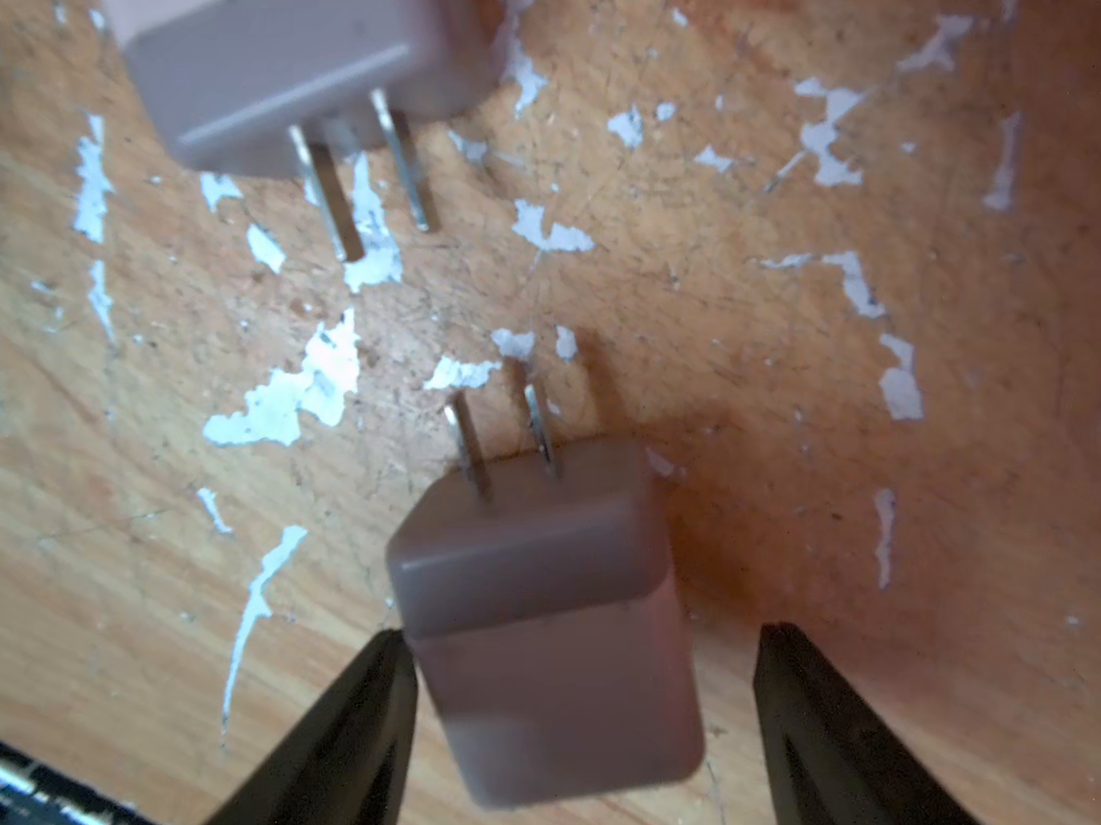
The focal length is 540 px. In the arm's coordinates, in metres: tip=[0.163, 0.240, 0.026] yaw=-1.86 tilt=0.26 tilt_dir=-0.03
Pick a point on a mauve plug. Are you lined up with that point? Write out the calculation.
Mauve plug: at (548, 628)
Spot straight below the gripper: (588, 657)
Gap right in the image: about -0.005 m
Gap up in the image: about 0.016 m
Image right, in the arm's axes = (cos(yaw), sin(yaw)) = (cos(-1.86), sin(-1.86)) = (-0.285, -0.958)
Image up, in the arm's axes = (-sin(yaw), cos(yaw)) = (0.958, -0.285)
Move = gap right * image right + gap up * image up = -0.005 * (-0.285, -0.958) + 0.016 * (0.958, -0.285) = (0.017, 0.000) m
Goal = tip + move = (0.163, 0.240) + (0.017, 0.000) = (0.180, 0.240) m
Distance to move = sqrt(0.017^2 + 0.000^2) = 0.017 m
Lined up (within 0.02 m)? 0.017 < 0.02, so yes
